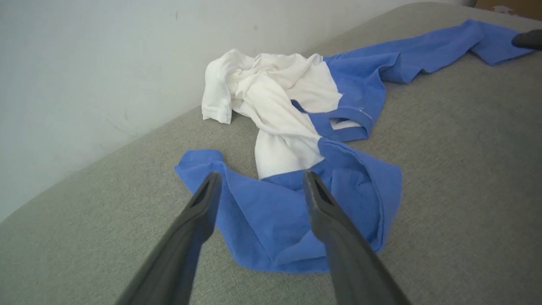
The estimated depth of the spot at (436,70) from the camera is 30.1 centimeters.
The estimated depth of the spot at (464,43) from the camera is 30.8 centimeters.
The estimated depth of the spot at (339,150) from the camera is 16.9 centimeters.
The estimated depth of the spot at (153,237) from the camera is 21.3 centimeters.
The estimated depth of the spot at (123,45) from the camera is 38.4 centimeters.
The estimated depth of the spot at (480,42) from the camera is 31.8 centimeters.
